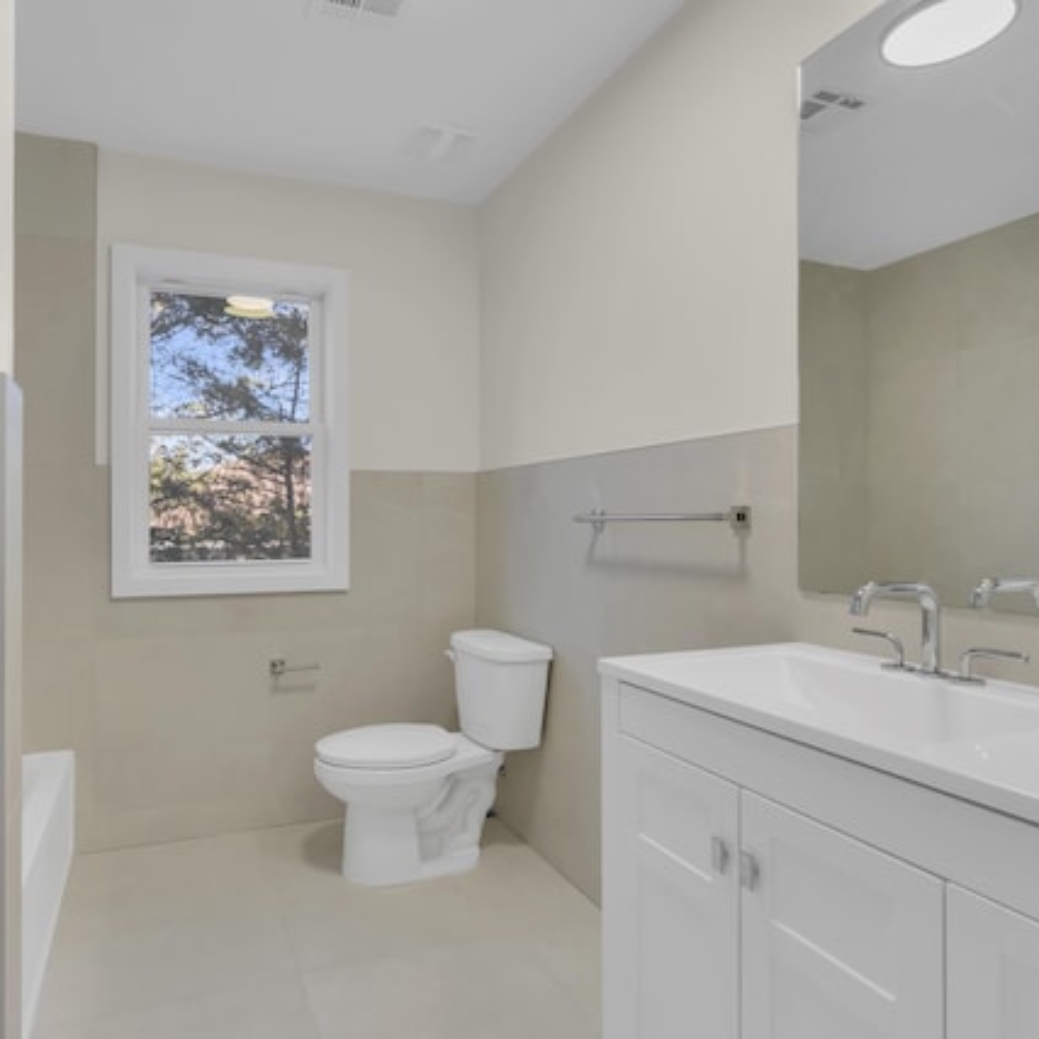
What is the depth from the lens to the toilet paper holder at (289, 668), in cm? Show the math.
Edge pixels: (268, 670), (320, 665)
Real size across the line of sight ≈ 19.4 cm
Size in pixels = √((320 − 268)² + (670 − 665)²) = 52 px
Focal length ≈ 730 px
Depth = focal length × real size ÷ size in pixels = 730 × 19.4 ÷ 52 = 272.3 cm
